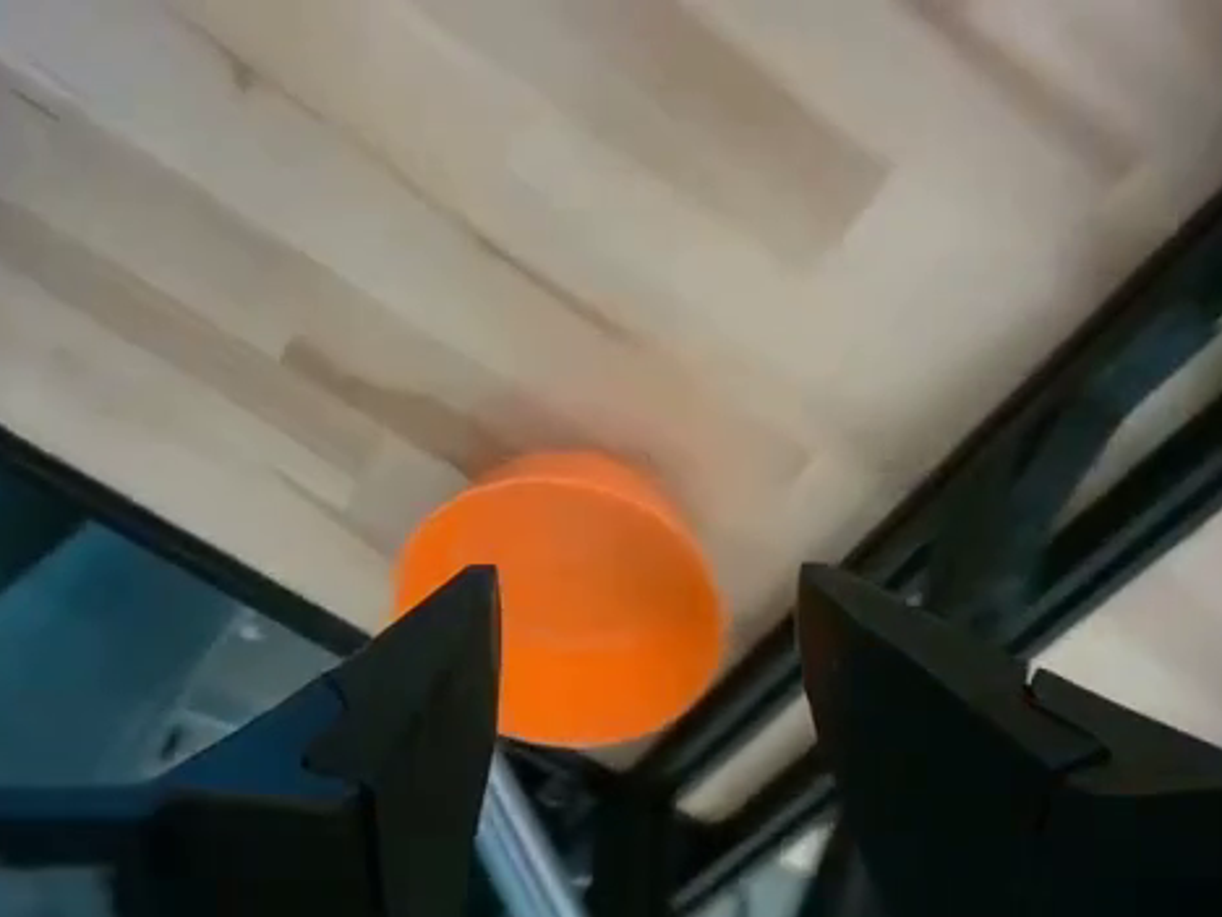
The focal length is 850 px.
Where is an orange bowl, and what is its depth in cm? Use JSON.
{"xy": [612, 615], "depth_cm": 33.3}
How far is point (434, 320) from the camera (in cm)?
29.6
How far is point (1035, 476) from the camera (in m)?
0.258
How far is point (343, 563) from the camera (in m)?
0.353
